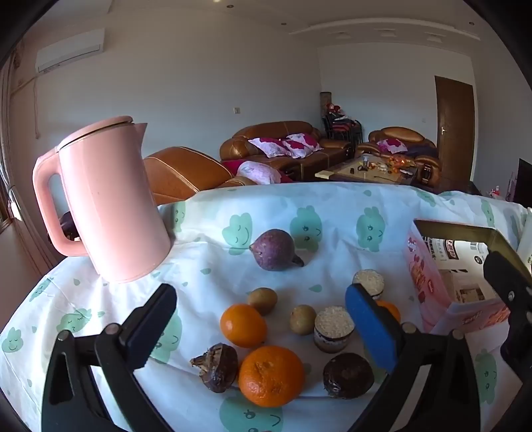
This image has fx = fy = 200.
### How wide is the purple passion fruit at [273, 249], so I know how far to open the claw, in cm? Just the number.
4.6

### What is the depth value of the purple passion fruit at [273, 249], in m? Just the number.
0.213

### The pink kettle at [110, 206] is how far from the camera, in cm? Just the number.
19.9

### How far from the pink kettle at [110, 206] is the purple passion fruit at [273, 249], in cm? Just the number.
20.3

